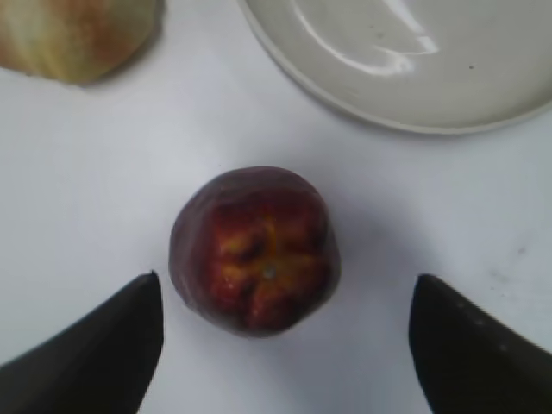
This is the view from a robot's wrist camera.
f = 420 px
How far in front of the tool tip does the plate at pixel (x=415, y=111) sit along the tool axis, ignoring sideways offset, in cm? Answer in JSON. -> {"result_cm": 10.0}
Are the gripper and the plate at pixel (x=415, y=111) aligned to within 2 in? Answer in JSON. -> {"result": false}
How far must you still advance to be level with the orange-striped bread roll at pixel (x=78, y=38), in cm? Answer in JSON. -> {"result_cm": 7.2}
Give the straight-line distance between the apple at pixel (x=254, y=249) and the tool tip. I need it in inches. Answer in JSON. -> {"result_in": 0.8}
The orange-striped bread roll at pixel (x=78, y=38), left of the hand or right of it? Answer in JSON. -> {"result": "left"}
